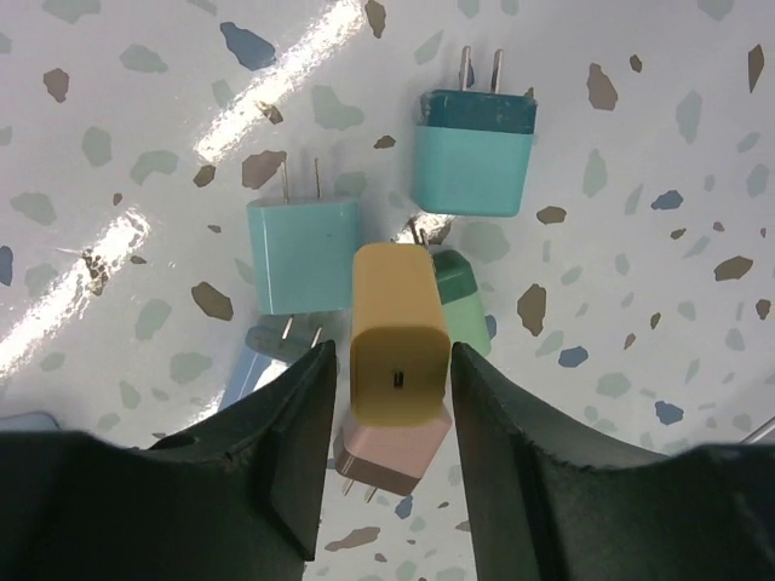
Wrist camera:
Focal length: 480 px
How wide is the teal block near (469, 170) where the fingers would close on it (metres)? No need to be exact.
Maybe 0.04 m.
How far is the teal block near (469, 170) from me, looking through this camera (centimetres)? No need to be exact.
The depth is 18 cm.
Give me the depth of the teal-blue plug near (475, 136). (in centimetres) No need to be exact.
17 cm.
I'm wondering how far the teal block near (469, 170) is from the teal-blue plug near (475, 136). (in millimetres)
That's roughly 12 mm.
